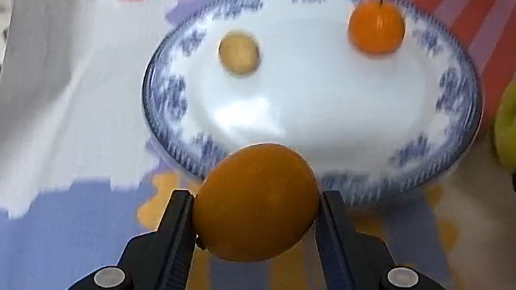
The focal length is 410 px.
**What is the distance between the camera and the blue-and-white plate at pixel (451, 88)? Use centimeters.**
23.8 centimeters.

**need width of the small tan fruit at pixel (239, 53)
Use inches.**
Probably around 1.2 inches.

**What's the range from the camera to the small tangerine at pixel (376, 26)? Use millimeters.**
The small tangerine at pixel (376, 26) sits about 261 millimeters away.

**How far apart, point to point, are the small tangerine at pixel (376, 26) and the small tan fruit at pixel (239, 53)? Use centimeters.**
Just about 9.3 centimeters.

